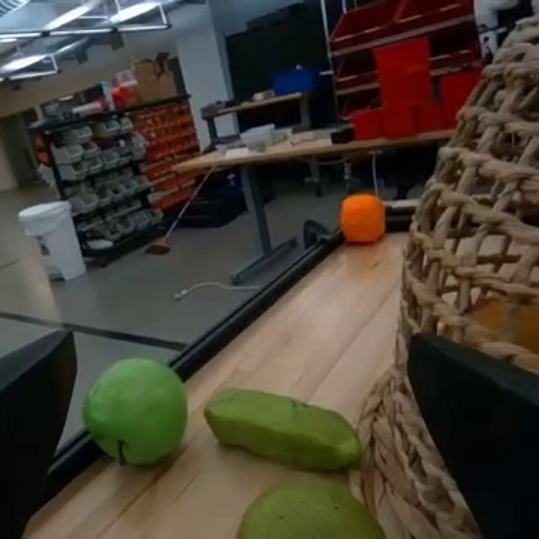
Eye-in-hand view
Sideways distance, fingertips to the long green vegetable (cm)?
4.0 cm right.
Measure the sideways offset of the round green apple from the jaws. Answer in cm.
6.4 cm left.
gripper pushed 10 cm where it points... still short of the long green vegetable?
Yes.
If the end effector travels 30 cm straight along where it's pointed, does it stop short of the round green apple?
No.
